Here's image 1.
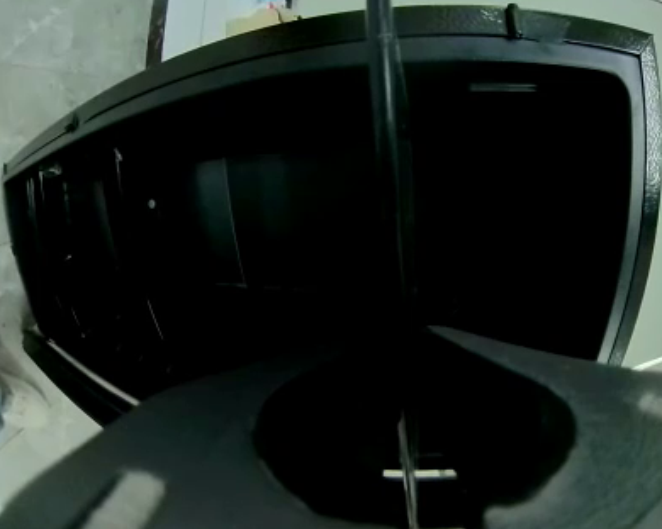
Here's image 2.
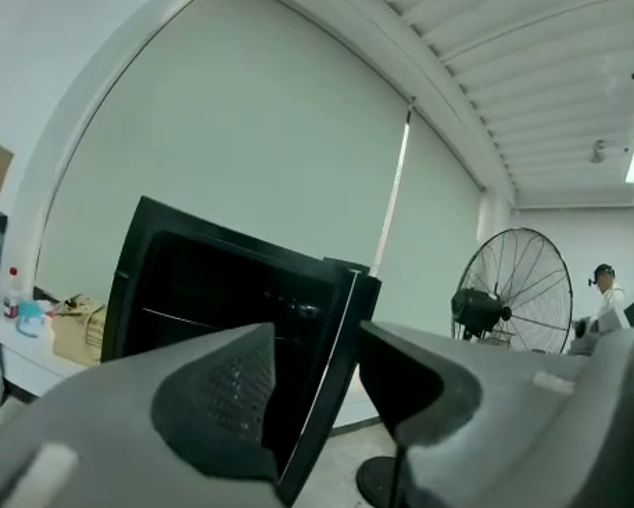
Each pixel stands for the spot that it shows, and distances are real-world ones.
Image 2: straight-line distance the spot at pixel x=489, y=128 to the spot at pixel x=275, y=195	2279 millimeters.
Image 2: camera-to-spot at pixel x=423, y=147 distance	1496 millimeters.
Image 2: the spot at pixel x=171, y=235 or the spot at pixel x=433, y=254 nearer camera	The spot at pixel x=171, y=235.
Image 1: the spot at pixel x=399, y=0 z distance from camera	482 millimeters.
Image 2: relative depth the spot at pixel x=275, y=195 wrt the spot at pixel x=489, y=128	-618 millimeters.
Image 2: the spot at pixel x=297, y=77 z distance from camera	884 millimeters.
